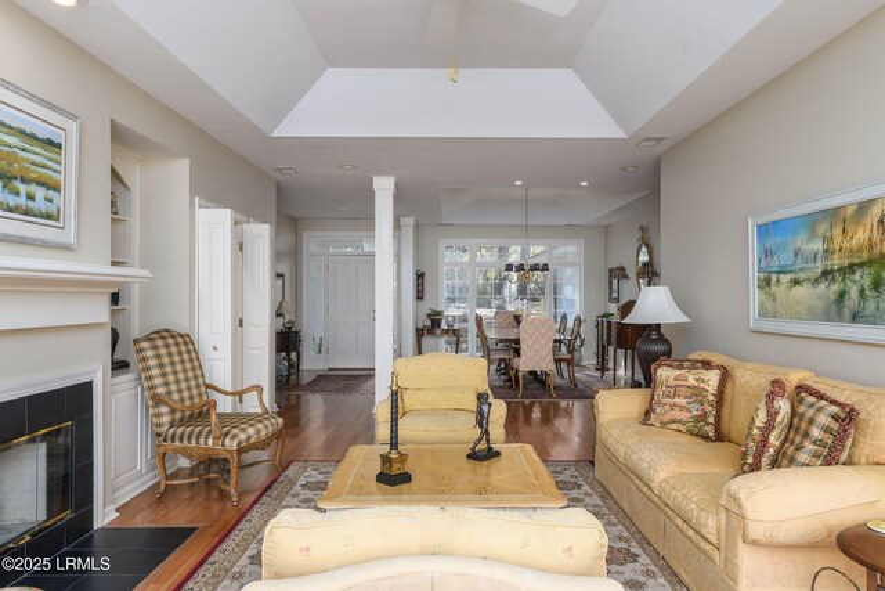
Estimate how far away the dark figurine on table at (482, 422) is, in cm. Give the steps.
Endpoints: (488, 392), (476, 461)
True size ≈ 36.5 cm
Size in the image = √((488 − 476)² + (461 − 392)²) = 70 px
Focal length ≈ 530 px
Depth = focal length × true size ÷ size in the image = 530 × 36.5 ÷ 70 = 276.4 cm
